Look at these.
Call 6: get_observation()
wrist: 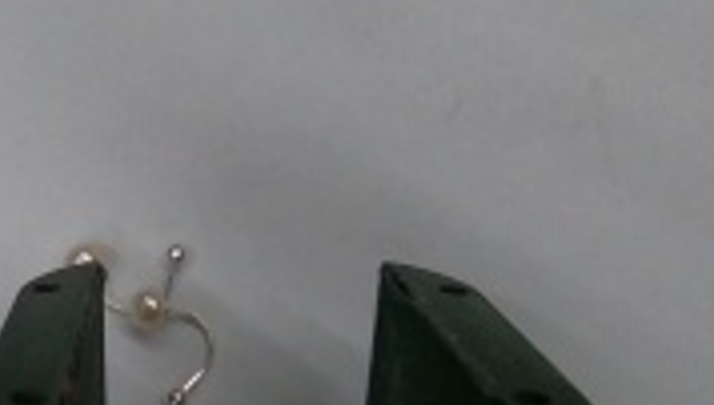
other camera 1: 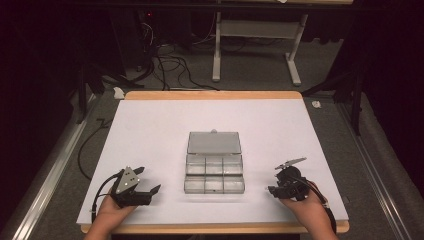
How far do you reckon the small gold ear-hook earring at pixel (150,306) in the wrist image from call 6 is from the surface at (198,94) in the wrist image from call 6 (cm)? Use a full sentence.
The actual distance between the small gold ear-hook earring at pixel (150,306) in the wrist image from call 6 and the surface at (198,94) in the wrist image from call 6 is close to 3 centimetres.
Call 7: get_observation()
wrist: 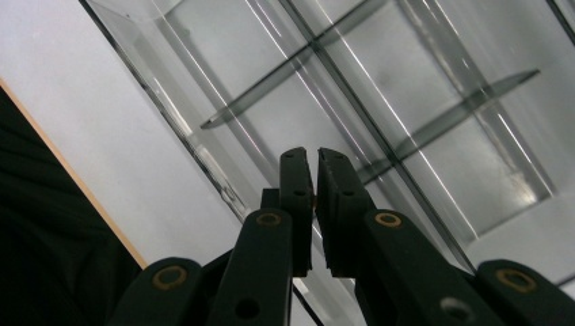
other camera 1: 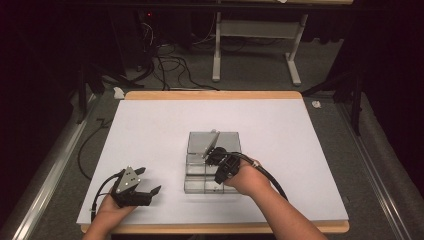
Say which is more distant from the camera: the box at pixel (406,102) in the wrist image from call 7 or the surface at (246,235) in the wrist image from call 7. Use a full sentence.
For the box at pixel (406,102) in the wrist image from call 7 versus the surface at (246,235) in the wrist image from call 7, the deeper object is the box at pixel (406,102) in the wrist image from call 7.
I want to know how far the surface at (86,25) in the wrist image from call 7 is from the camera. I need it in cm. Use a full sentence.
The camera sees the surface at (86,25) in the wrist image from call 7 at a depth of 14 centimetres.
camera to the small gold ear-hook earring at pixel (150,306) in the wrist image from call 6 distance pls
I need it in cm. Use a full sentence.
The range from the camera to the small gold ear-hook earring at pixel (150,306) in the wrist image from call 6 is 12 centimetres.
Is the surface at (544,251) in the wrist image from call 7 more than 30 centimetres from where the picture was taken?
Nope.
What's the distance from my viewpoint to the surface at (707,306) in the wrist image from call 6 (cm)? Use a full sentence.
The depth at the surface at (707,306) in the wrist image from call 6 is 13 centimetres.
